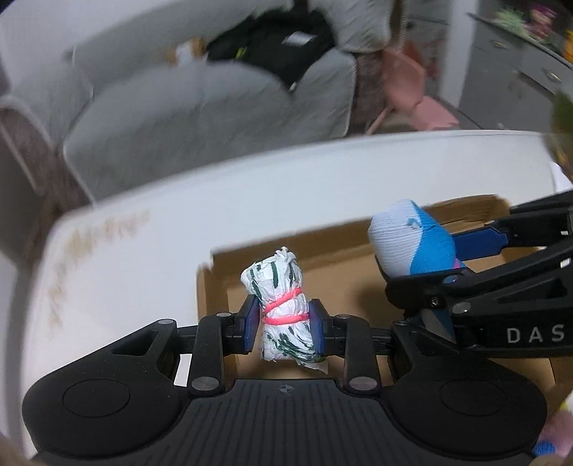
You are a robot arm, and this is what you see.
- Which lies at the greater depth: the surface at [422, 114] or the surface at [92, 298]?
= surface at [422, 114]
- what is distance of the surface at [199, 151] to the camera
[mm] Just the number.
= 882
- Between the surface at [422, 114] and the surface at [423, 48], how far is it in mm? Just the number.
= 283
- what is distance between the surface at [199, 151] and the surface at [237, 88]
[mm] Just the number.
= 266
- How far back from the lens is the surface at [266, 106] in mm? Just the number.
= 809
- I need to know: is the surface at [423, 48] over 300 millimetres from the camera? Return a boolean.
= True
